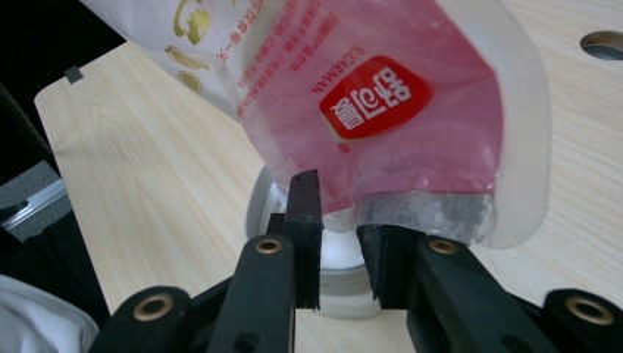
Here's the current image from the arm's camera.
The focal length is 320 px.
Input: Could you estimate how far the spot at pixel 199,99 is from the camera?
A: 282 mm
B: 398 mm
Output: B: 398 mm
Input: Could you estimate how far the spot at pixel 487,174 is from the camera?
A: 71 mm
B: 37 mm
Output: A: 71 mm
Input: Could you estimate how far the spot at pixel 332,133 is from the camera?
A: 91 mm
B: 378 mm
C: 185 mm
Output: A: 91 mm
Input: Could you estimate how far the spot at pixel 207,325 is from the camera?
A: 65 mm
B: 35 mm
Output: A: 65 mm
